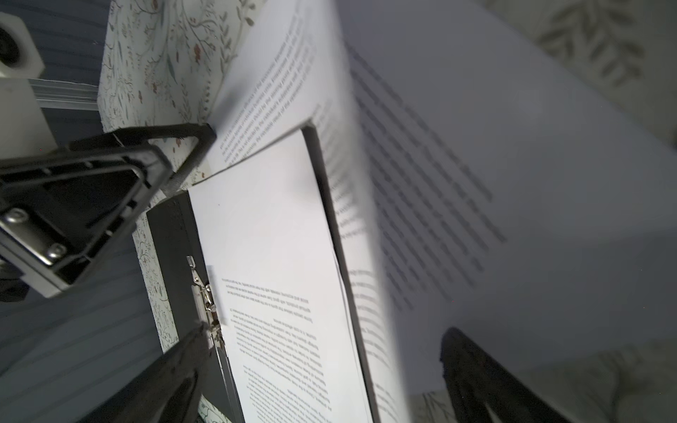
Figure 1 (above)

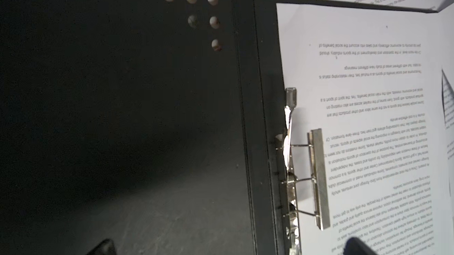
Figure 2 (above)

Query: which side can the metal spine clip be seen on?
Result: right
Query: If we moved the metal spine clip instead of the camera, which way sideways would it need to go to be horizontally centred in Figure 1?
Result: right
